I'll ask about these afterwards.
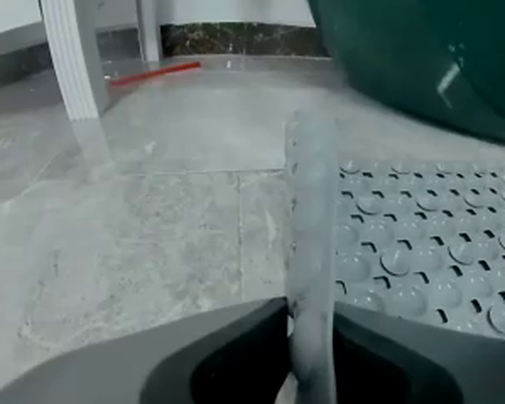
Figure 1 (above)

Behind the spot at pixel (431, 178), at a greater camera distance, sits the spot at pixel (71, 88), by 10 cm.
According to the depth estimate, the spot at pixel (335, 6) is 31 cm from the camera.
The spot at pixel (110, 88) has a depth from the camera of 47 cm.
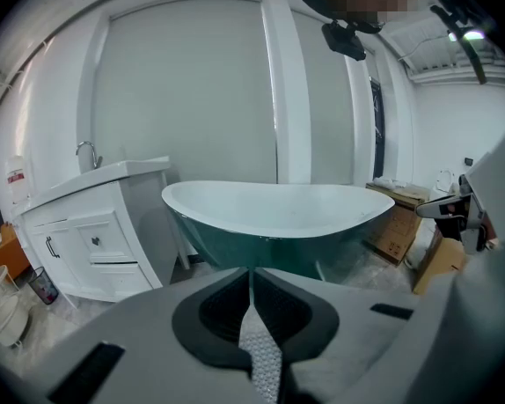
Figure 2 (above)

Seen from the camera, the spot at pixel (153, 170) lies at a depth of 52 cm.
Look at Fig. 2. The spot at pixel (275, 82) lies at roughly 85 cm from the camera.
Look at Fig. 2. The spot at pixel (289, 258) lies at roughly 24 cm from the camera.
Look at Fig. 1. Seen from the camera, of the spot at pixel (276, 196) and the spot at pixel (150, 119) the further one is the spot at pixel (150, 119).
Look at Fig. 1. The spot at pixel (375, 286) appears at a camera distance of 14 cm.
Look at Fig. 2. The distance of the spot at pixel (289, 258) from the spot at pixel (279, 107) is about 109 cm.
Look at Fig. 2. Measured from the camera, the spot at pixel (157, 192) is 66 cm away.
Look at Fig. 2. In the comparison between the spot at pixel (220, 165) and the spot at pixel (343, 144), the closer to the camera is the spot at pixel (220, 165).
